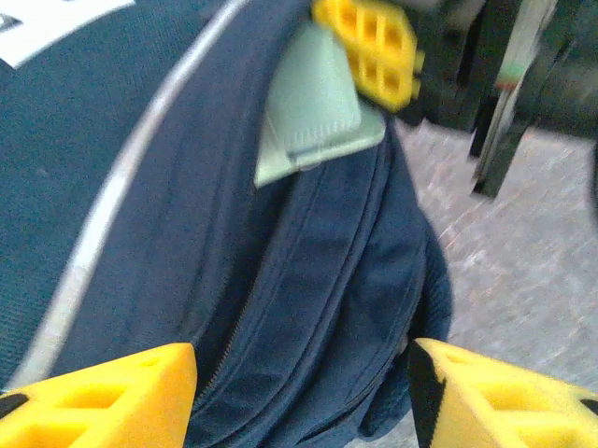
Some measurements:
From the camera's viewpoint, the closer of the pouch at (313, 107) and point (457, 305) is the pouch at (313, 107).
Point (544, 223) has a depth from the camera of 34.2 centimetres.
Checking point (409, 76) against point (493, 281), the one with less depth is point (409, 76).
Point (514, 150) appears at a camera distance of 13.5 centimetres.
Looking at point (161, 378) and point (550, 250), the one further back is point (550, 250).
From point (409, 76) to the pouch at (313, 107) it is 4.0 centimetres.
